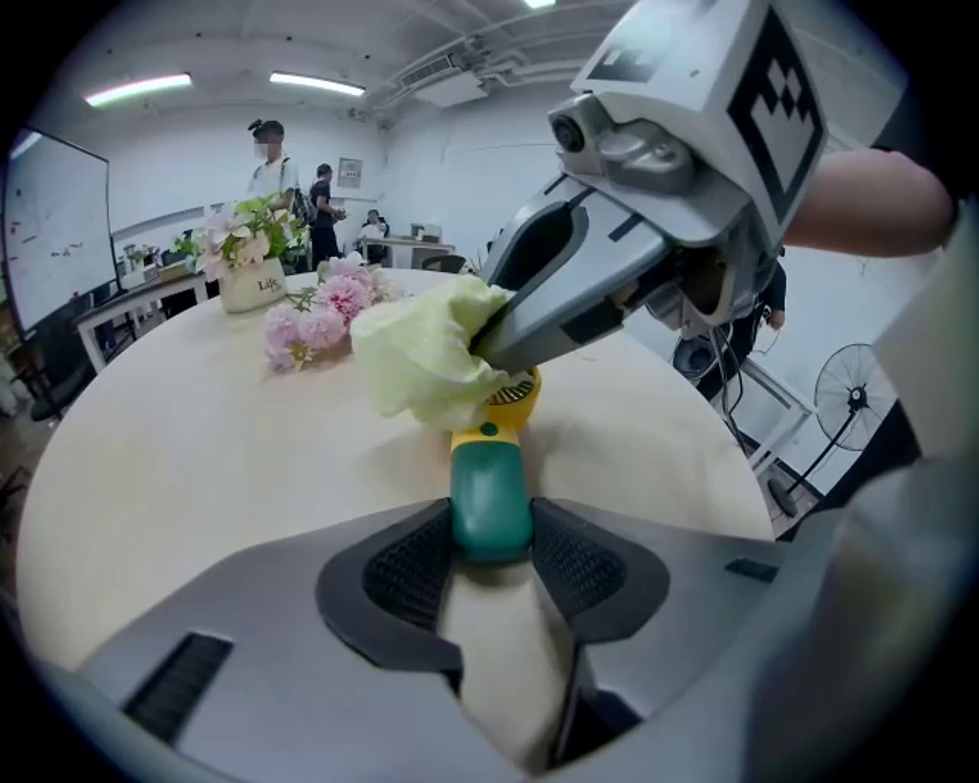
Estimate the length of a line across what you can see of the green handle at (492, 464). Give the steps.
Physical span ≈ 3.4 cm
Endpoints: (452, 462), (524, 467)
Apparent span = √((524 − 452)² + (467 − 462)²) = 72 px
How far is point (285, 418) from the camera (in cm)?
13.6
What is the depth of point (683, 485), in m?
0.148
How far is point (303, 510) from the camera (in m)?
0.093
